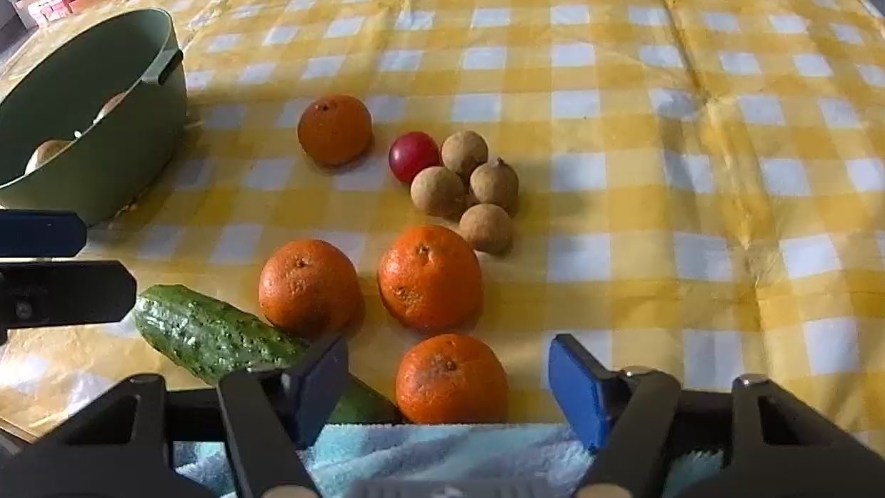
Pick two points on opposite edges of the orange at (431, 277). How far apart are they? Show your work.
Real span: about 4.5 cm
Edges: (379, 291), (479, 266)
Span in pixels = sqrt((479 - 379)^2 + (291 - 266)^2) = 103 px
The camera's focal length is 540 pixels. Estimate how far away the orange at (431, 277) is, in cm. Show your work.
Distance = focal length * real span / span in pixels = 540 * 4.5 / 103 = 23.6 cm
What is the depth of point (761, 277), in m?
0.231
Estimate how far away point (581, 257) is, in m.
0.254
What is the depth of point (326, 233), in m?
0.289
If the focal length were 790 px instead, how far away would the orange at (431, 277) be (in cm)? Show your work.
Distance = focal length * real span / span in pixels = 790 * 4.5 / 103 = 34.5 cm
